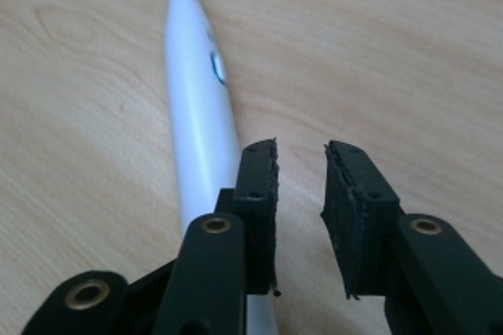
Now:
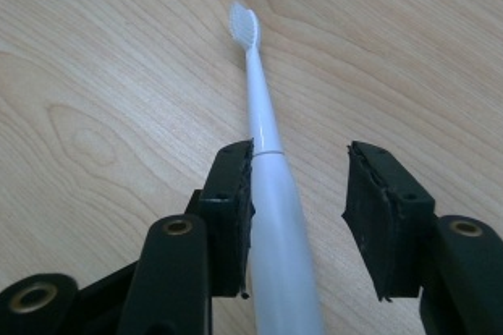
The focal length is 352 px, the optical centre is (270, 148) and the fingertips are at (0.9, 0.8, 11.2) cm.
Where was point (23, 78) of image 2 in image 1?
out of view
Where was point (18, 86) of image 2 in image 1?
[10, 0]
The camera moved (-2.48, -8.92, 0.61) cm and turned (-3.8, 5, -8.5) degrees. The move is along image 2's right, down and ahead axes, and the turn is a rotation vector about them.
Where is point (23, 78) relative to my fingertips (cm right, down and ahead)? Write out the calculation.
Match in image 1: out of view, so can't triangulate
Depth by eye ≈ 17.5 cm
Right of the camera = (x − centre x) × depth / focal length = (23 − 270) × 17.5 / 352 = -12.3 cm
Down from the camera = (y − centre y) × depth / focal length = (78 − 148) × 17.5 / 352 = -3.5 cm
From the fingertips = (right, down, depth) − fingertips = (-12.3, -3.5, 17.5) − (0.9, 0.8, 11.2) = (-13.2, -4.3, 6.3) cm
Would the fingertips close on that exact spot? no
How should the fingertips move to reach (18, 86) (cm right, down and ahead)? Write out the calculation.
Match in image 1: (10, 0)
Lens distortion: small
Without the rotation = (10, 0) rotated by (3.8, -5, 8.5) degrees = (-21, -84)
Disparity in y = -84 − 86 = -170 px
Pixels from centre = -84 − 148 = -232 px
Depth = (focal length × move down − pixels from centre × move ahead) / disparity = (352 × (-8.92) − (-232) × 0.61) / (-170) = (-3139.84 − (-141.52)) / (-170) = -2998.32 / (-170) = 17.6 cm
Right of the camera = (x − centre x) × depth / focal length = (18 − 270) × 17.6 / 352 = -12.6 cm
Down from the camera = (y − centre y) × depth / focal length = (86 − 148) × 17.6 / 352 = -3.1 cm
From the fingertips = (right, down, depth) − fingertips = (-12.6, -3.1, 17.6) − (0.9, 0.8, 11.2) = (-13.5, -3.9, 6.4) cm
Would the fingertips close on that exact spot? no
